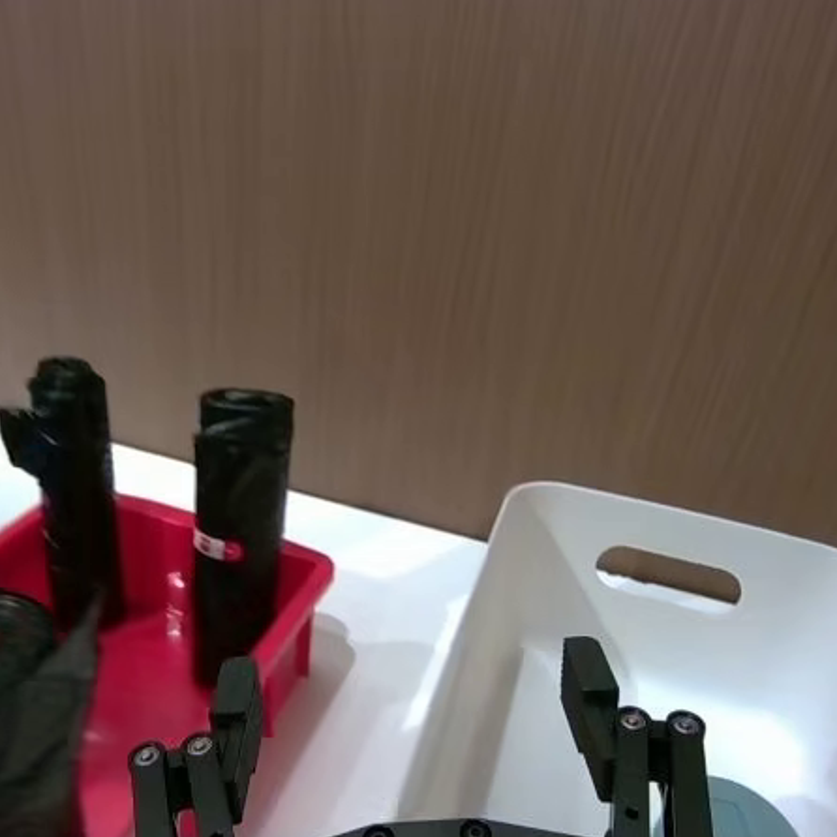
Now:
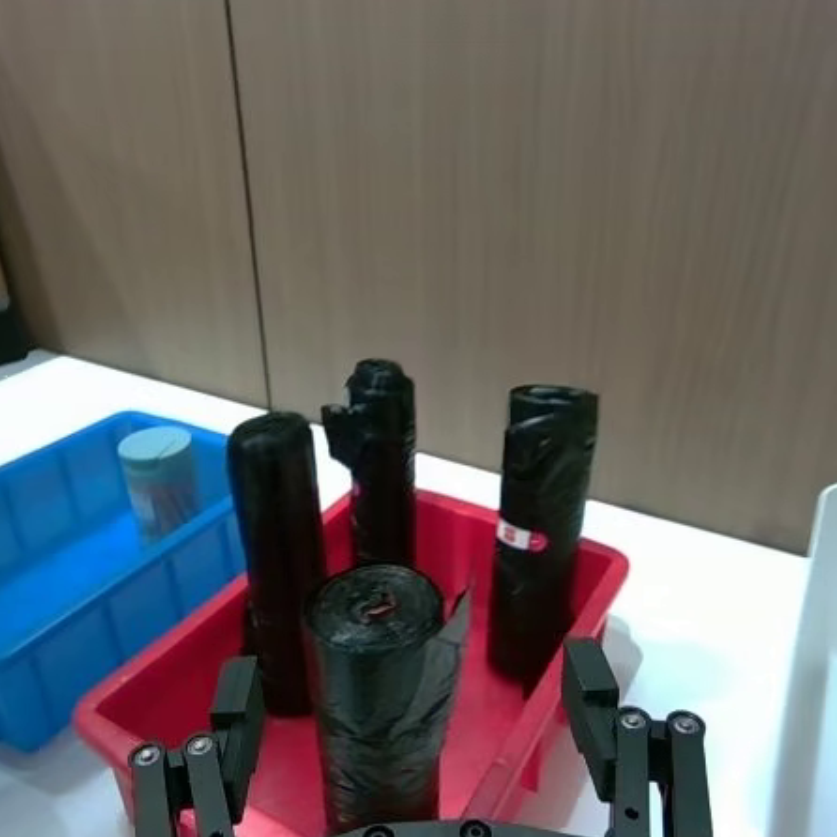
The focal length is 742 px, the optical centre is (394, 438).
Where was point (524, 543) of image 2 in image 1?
[219, 553]
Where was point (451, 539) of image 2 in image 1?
[161, 548]
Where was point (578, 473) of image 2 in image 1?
[273, 481]
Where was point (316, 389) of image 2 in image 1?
hidden
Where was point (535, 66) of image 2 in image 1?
[253, 56]
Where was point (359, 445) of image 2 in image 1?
[44, 452]
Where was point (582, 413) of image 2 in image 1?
[273, 419]
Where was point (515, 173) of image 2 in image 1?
[238, 165]
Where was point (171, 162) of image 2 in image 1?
out of view
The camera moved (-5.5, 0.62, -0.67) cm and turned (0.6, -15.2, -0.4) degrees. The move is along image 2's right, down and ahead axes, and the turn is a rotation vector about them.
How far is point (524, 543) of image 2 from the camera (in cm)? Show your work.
Same point in image 1: (219, 553)
Lens distortion: small
Without the rotation = (219, 553) rotated by (-0.6, 15.2, 0.4) degrees = (418, 557)
Shift in x = 418 − 524 = -106 px
Pixels from centre = 418 − 394 = 24 px
Depth = (focal length × move right − pixels from centre × move ahead) ÷ shift = (742 × (-5.5) − 24 × (-0.67)) ÷ (-106) = (-4081 − (-16.08)) ÷ (-106) = -4064.92 ÷ (-106) = 38.3 cm
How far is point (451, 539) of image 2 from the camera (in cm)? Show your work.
Same point in image 1: (161, 548)
Lens distortion: small
Without the rotation = (161, 548) rotated by (-0.6, 15.2, 0.4) degrees = (364, 550)
Shift in x = 364 − 451 = -87 px
Pixels from centre = 364 − 394 = -30 px
Depth = (focal length × move right − pixels from centre × move ahead) ÷ shift = (742 × (-5.5) − (-30) × (-0.67)) ÷ (-87) = (-4081 − 20.1) ÷ (-87) = -4101.1 ÷ (-87) = 47.1 cm
